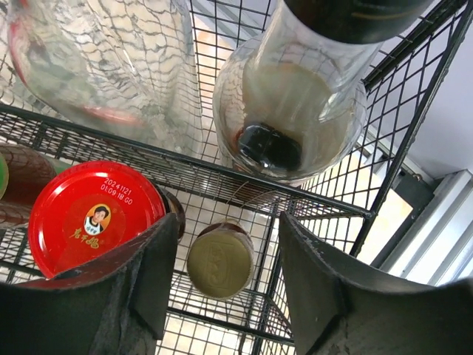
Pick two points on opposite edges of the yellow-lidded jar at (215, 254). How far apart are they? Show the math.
Physical size ~ 3.1 cm
Edges: (197, 236), (246, 285)
Apparent size = sqrt((246 - 197)**2 + (285 - 236)**2) = 69 px
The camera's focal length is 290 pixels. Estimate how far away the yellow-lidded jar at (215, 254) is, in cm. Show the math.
Depth = focal length * physical size / apparent size = 290 * 3.1 / 69 = 13.0 cm
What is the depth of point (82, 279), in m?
0.069
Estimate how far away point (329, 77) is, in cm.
8.2
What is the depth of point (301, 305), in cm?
10.1
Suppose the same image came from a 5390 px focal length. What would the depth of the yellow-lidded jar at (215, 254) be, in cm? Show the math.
Depth = focal length * physical size / apparent size = 5390 * 3.1 / 69 = 242.2 cm
